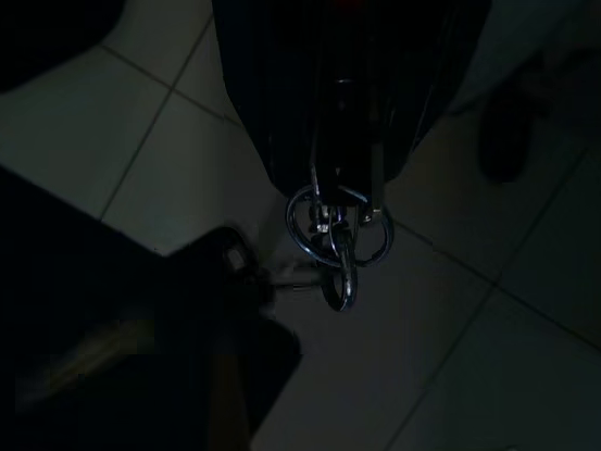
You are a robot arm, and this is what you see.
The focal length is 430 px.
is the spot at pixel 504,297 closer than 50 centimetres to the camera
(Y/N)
N
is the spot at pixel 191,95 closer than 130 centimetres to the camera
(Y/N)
Y
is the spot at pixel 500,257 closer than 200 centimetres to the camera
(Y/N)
Y
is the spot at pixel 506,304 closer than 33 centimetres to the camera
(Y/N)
N
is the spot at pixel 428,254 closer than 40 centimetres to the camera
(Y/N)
N
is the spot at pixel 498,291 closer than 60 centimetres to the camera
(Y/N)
N
